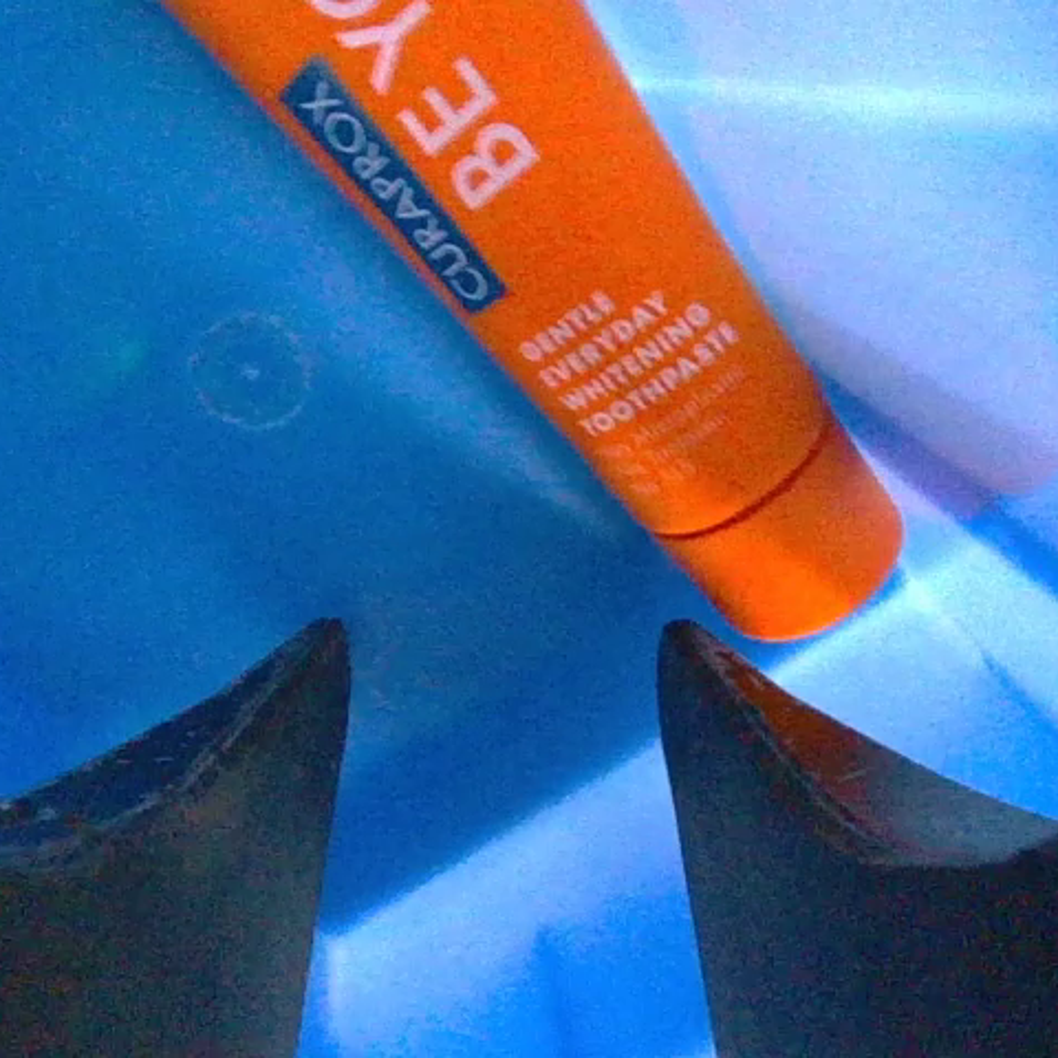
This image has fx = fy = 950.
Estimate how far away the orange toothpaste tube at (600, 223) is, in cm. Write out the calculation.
Actual size ≈ 3.2 cm
Endpoints: (477, 337), (674, 156)
Size in the image = √((674 - 477)² + (337 - 156)²) = 268 px
Depth = focal length × actual size / size in the image = 950 × 3.2 / 268 = 11.3 cm
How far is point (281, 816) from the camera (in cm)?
10.5
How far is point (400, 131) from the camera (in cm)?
10.3
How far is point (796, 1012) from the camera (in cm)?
8.1
